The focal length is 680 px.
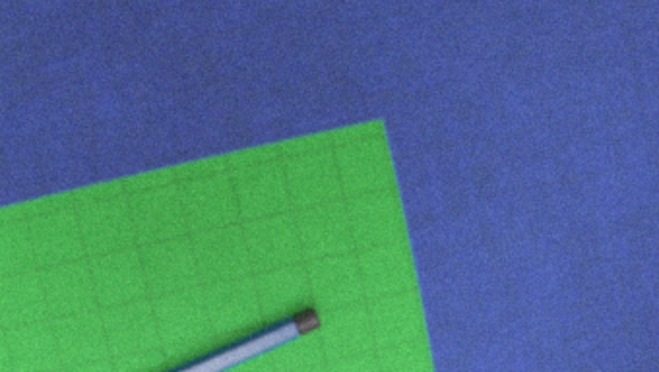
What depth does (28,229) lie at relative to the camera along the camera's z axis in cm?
22.0

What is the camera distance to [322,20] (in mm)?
239

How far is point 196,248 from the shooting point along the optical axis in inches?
9.02

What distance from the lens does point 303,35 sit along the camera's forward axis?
237mm

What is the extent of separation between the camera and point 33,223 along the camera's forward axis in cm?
22.0

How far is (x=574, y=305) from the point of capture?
25.2 cm

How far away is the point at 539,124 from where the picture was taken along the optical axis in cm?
25.1
